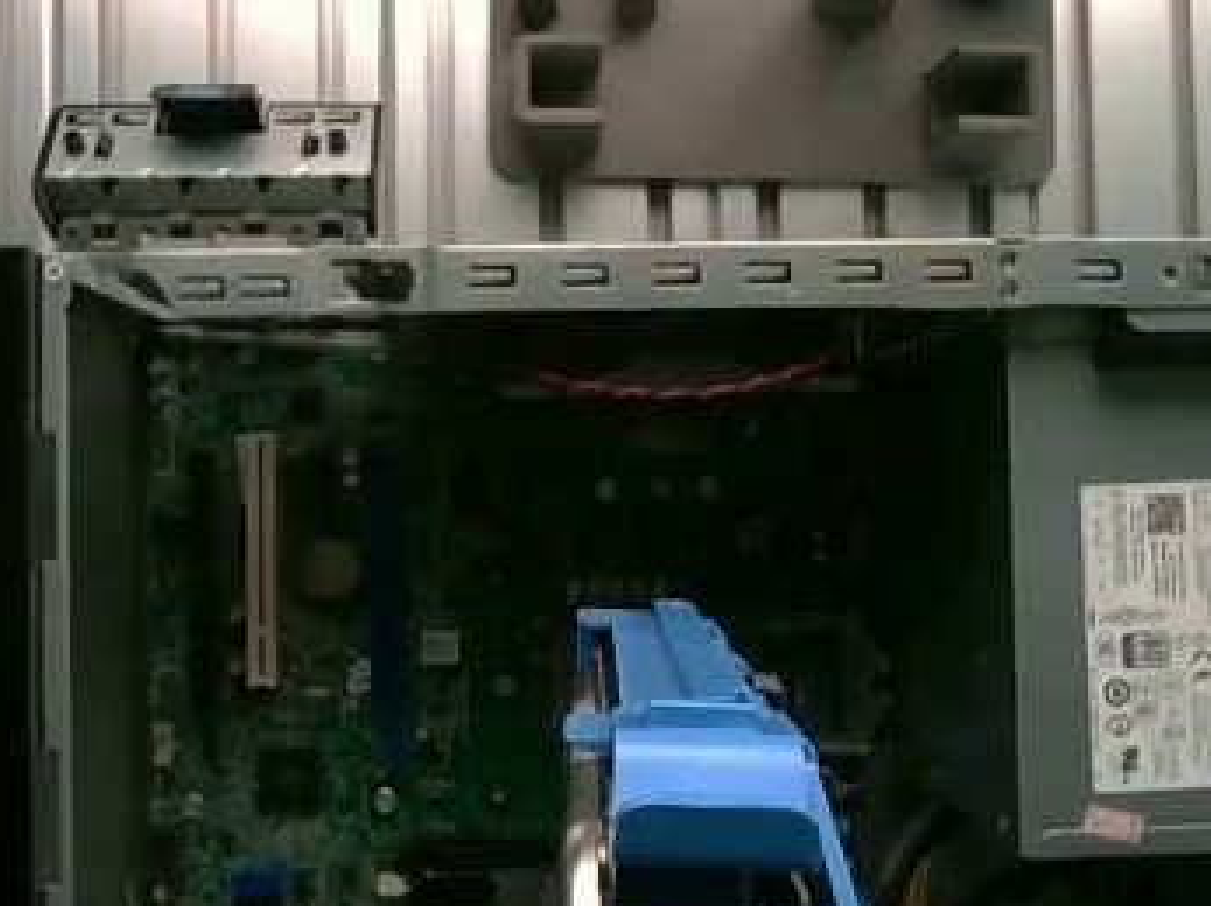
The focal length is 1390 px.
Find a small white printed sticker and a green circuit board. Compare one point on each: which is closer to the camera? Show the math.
Small white printed sticker: pixel (1167, 547), depth ≈ 34.9 cm
Green circuit board: pixel (390, 515), depth ≈ 47.6 cm
Depths: 34.9 < 47.6
Closer: small white printed sticker
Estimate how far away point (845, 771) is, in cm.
47.0
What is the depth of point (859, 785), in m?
0.482
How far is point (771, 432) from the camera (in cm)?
48.2
